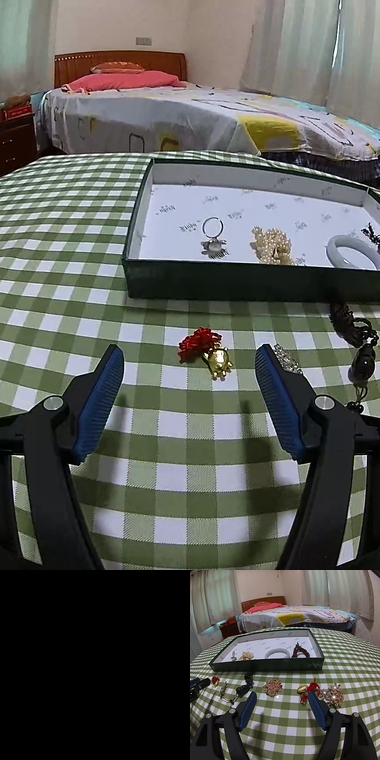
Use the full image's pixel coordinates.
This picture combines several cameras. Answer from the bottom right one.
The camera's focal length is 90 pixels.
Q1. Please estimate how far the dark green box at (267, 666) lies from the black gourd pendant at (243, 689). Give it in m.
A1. 0.073 m

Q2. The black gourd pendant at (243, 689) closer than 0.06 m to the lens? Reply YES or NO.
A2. NO

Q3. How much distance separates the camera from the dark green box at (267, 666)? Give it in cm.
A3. 19.8 cm

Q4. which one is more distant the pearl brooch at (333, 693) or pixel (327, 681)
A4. Pixel (327, 681)

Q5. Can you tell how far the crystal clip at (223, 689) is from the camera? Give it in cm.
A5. 16.4 cm

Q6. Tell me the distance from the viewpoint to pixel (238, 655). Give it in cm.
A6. 28.6 cm

